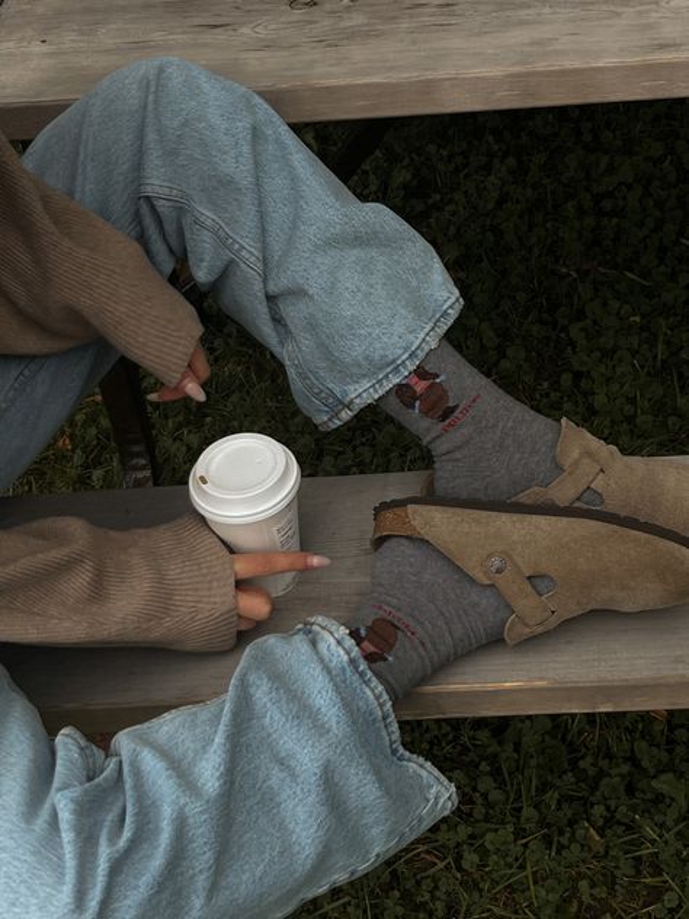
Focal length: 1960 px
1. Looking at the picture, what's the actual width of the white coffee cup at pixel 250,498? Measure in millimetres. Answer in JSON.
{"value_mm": 79}
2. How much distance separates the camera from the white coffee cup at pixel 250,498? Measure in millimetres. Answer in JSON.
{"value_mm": 1471}
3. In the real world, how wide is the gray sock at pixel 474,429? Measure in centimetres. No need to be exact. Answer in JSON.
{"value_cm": 9}
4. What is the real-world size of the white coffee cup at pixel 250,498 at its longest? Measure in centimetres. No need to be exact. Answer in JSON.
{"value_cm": 12}
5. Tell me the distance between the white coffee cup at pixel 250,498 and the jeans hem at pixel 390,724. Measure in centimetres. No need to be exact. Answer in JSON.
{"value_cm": 20}
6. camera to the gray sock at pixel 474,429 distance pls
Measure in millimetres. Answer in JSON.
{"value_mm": 1517}
